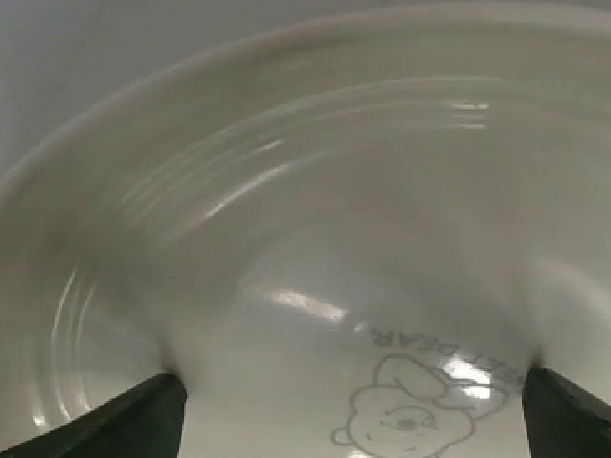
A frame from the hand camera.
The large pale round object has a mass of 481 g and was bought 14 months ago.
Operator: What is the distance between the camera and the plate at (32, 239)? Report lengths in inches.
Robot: 5.0 in
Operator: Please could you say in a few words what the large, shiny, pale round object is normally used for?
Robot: Holding or serving food
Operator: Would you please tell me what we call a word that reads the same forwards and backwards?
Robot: A palindrome
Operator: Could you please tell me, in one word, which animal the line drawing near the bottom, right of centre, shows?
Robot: Bear
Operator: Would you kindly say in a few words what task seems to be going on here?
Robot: Reaching for a dish
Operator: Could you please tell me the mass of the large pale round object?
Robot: 481 g
